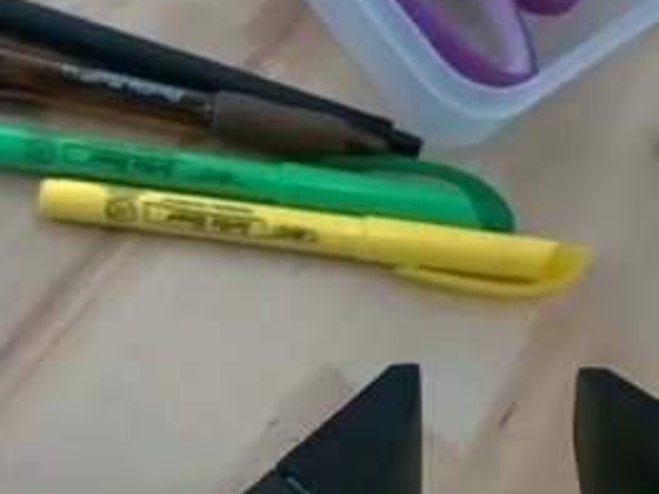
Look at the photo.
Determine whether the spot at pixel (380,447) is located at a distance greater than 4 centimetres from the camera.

Yes

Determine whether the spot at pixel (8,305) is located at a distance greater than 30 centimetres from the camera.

No

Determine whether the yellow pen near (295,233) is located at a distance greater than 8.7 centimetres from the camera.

Yes

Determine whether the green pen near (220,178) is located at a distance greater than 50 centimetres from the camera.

No

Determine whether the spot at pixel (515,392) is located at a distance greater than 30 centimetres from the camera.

No

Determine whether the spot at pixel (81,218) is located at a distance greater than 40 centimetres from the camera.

No

